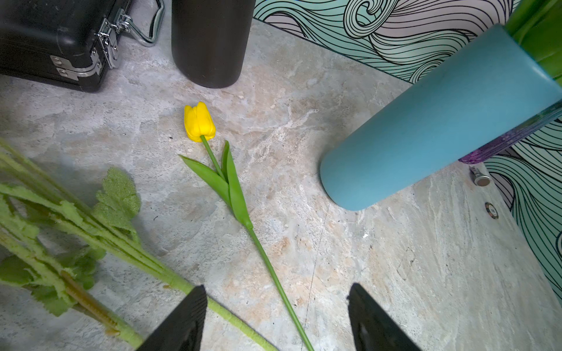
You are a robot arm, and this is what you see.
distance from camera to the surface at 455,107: 165 millimetres
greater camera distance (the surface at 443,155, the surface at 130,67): the surface at 130,67
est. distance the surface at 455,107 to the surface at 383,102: 369 millimetres
